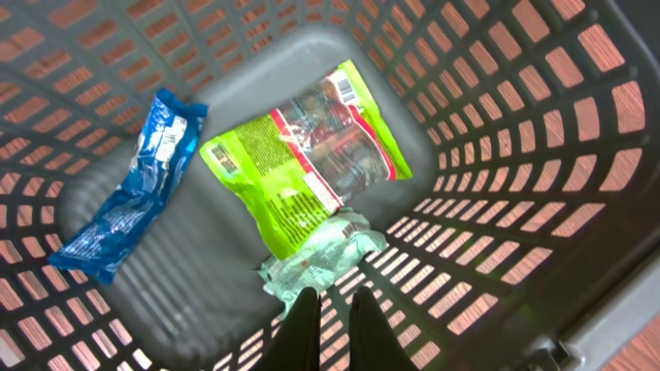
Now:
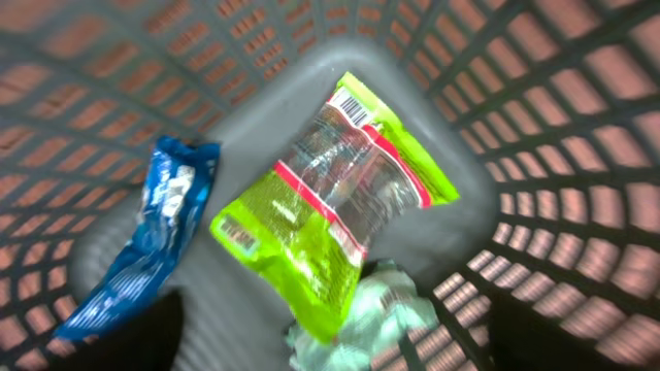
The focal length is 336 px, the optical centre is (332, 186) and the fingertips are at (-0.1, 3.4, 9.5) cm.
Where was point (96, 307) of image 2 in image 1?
[88, 239]
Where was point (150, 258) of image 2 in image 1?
[140, 199]
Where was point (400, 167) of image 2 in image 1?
[377, 146]
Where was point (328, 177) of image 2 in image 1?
[313, 134]
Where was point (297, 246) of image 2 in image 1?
[272, 180]
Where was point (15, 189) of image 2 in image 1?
[36, 113]
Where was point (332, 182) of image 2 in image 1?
[315, 139]
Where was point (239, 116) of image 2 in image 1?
[227, 82]
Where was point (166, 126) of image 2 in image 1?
[168, 78]
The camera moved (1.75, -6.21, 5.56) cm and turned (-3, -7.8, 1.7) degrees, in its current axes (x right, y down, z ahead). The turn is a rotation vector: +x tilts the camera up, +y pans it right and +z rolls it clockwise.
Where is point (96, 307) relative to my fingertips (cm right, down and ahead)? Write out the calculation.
In image 1: (88, 239)
Lens distortion: small
With the camera's turn undone = (88, 239) rotated by (3, 7.8, -1.7) degrees = (155, 223)
Shift in y = 223 − 307 = -84 px
Pixels from centre = 223 − 186 = 37 px
Depth = (focal length × move down − pixels from centre × move ahead) ÷ shift = (336 × (-6.21) − 37 × 5.56) ÷ (-84) = (-2086.56 − 205.72) ÷ (-84) = -2292.28 ÷ (-84) = 27.3 cm
Right of the camera ≈ -19.4 cm
Down from the camera ≈ 10.0 cm
From the fingertips = (right, down, depth) − fingertips = (-19.4, 10.0, 27.3) − (-0.1, 3.4, 9.5) = (-19.3, 6.6, 17.8) cm
If I closed now, would that point be between the fingertips? no
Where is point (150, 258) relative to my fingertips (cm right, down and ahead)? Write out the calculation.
In image 1: (140, 199)
Lens distortion: small
With the camera's turn undone = (140, 199) rotated by (3, 7.8, -1.7) degrees = (197, 186)
Shift in y = 186 − 258 = -72 px
Pixels from centre = 186 − 186 = 0 px
Depth = (focal length × move down − pixels from centre × move ahead) ÷ shift = (336 × (-6.21) − 0 × 5.56) ÷ (-72) = (-2086.56 − 0) ÷ (-72) = -2086.56 ÷ (-72) = 29.0 cm
Right of the camera ≈ -15.9 cm
Down from the camera ≈ 6.2 cm
From the fingertips = (right, down, depth) − fingertips = (-15.9, 6.2, 29.0) − (-0.1, 3.4, 9.5) = (-15.8, 2.8, 19.5) cm
If I closed now, would that point be between the fingertips? no
